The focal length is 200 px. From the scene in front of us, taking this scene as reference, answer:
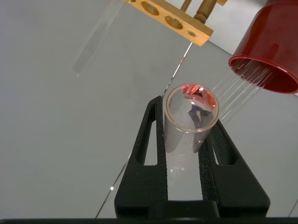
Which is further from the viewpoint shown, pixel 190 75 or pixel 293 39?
pixel 190 75

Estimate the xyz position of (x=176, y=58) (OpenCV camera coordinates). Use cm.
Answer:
(5.9, -11.3, 42.2)

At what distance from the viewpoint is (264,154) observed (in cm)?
45.2

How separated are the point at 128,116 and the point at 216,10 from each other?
25.9cm

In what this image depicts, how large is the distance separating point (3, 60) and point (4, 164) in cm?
21.1

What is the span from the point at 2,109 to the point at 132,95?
10.36 inches

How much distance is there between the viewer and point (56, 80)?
0.419m

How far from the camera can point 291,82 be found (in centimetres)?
21.7

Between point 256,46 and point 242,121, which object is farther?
point 242,121

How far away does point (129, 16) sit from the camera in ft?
1.347

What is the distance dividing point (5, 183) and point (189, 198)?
15.49 inches

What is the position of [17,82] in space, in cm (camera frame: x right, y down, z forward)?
(-26.3, -6.0, 41.7)

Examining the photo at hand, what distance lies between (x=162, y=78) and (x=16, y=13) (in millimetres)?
314

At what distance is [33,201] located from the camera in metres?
0.443

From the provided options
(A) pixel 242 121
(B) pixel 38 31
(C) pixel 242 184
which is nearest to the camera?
(C) pixel 242 184

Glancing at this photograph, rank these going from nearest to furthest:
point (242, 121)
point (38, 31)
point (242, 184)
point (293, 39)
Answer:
point (242, 184) < point (293, 39) < point (38, 31) < point (242, 121)

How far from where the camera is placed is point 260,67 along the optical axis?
9.30 inches

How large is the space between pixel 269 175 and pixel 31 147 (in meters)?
0.537

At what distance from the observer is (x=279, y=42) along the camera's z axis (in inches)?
7.17

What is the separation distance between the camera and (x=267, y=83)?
0.797 ft

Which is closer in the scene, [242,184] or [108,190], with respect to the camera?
[242,184]

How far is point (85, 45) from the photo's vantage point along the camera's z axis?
0.412m

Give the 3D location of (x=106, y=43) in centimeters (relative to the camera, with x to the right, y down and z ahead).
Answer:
(-8.6, -14.1, 41.4)
